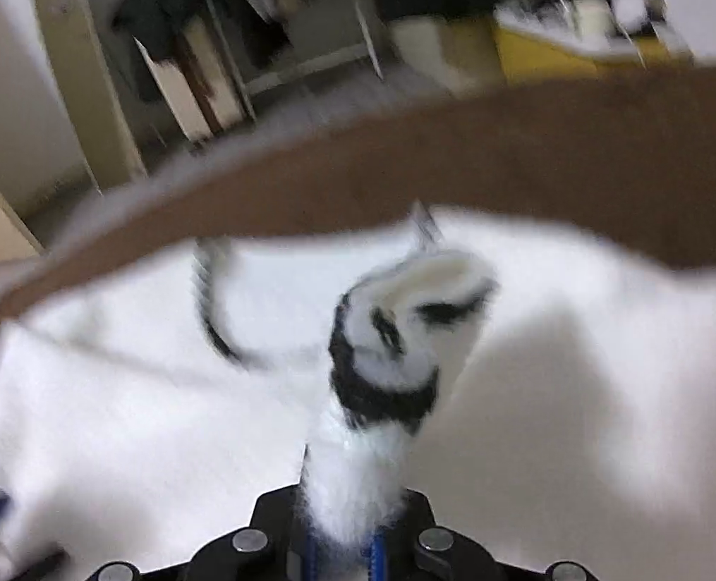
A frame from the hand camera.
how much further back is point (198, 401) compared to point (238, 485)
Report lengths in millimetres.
44
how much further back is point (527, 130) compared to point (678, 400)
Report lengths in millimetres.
204
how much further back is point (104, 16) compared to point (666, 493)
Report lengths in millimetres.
1218
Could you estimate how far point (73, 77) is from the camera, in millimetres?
1499
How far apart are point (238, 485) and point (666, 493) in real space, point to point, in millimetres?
226
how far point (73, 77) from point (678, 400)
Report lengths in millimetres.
2213
